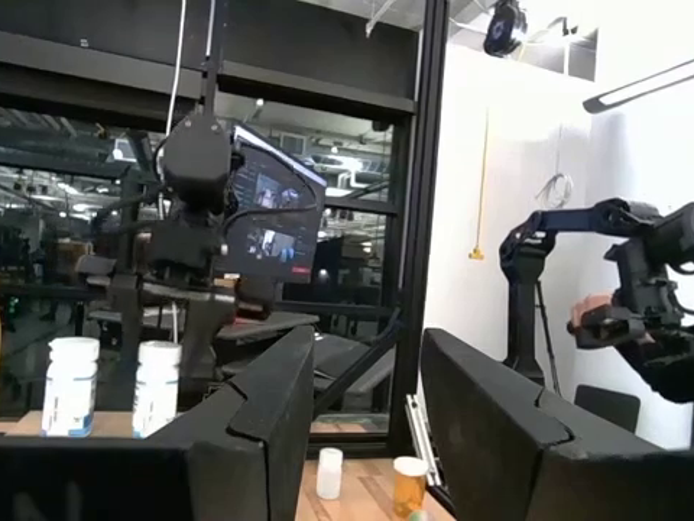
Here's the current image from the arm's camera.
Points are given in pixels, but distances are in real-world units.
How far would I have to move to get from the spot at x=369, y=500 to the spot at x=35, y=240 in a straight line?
Around 118.7 inches.

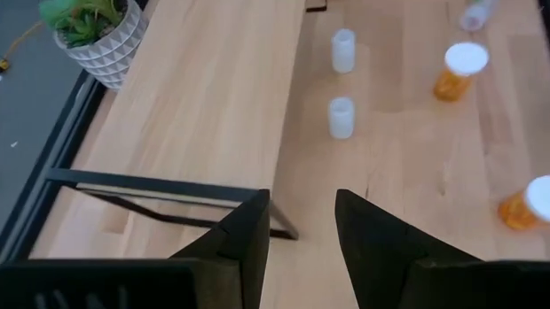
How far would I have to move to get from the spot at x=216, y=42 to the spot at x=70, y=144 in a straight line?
Around 13.5 inches.

